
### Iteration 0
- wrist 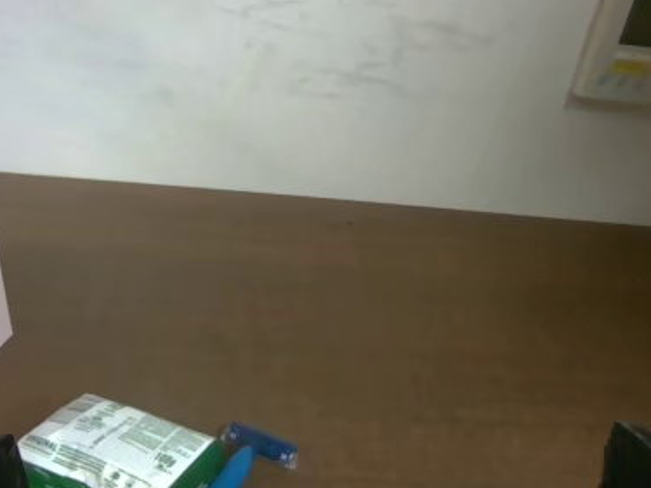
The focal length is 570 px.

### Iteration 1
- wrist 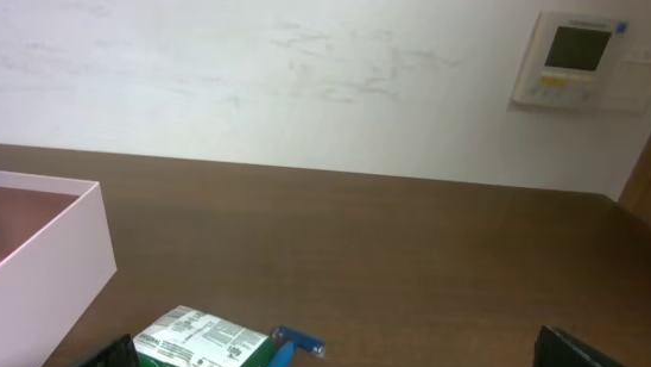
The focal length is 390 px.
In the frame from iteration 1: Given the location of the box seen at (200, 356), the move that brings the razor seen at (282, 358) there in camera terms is 51 mm left, 9 mm up and 21 mm back.
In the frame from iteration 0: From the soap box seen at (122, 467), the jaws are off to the right as seen in the photo.
